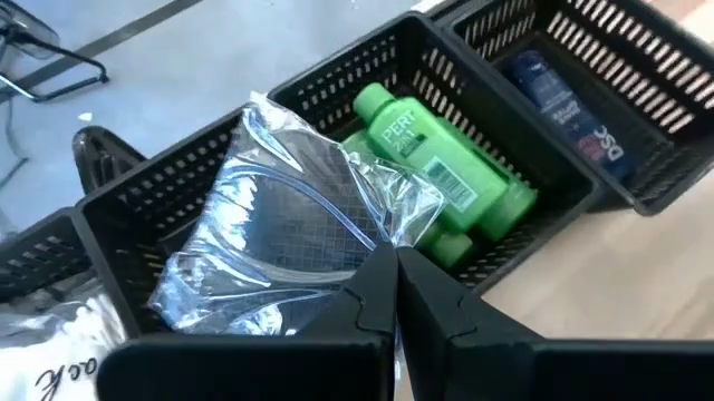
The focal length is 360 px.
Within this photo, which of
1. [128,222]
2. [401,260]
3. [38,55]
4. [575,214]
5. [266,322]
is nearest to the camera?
[401,260]

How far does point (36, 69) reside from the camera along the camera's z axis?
4.356 ft

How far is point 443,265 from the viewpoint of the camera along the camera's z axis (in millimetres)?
205

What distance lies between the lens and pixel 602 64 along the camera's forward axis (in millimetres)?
252

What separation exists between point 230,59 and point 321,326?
4.779 ft

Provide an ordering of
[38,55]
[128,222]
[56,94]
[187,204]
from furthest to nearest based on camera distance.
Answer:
[56,94], [38,55], [187,204], [128,222]

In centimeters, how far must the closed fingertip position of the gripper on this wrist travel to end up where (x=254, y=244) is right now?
5.5

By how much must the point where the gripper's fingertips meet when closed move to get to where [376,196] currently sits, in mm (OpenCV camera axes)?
(-4, -22, 26)

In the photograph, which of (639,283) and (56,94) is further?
(56,94)

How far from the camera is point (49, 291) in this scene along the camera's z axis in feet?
0.670

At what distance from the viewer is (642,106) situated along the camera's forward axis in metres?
0.245

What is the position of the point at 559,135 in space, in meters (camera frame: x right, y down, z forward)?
(0.106, -0.036, 0.190)

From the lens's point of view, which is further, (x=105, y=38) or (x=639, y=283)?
(x=105, y=38)

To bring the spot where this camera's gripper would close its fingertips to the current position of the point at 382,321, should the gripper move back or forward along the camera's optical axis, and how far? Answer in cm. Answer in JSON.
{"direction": "back", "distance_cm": 4.6}

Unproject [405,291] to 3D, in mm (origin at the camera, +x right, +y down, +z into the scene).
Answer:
(11, 20, 84)

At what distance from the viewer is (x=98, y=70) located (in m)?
1.314

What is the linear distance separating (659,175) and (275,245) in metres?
0.222

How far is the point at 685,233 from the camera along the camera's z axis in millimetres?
225

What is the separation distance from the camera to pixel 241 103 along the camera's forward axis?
1254 mm

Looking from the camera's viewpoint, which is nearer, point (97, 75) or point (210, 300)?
point (210, 300)

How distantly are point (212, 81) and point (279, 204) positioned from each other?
133.3 cm

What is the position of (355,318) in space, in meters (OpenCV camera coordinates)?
(-0.001, 0.020, 0.064)

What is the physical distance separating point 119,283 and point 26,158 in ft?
4.856

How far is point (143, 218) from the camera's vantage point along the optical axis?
209 millimetres

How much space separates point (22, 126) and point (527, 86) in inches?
65.72

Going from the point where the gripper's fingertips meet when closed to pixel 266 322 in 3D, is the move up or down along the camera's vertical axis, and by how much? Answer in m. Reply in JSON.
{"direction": "down", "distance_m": 0.023}

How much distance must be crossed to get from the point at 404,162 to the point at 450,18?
10.1 centimetres
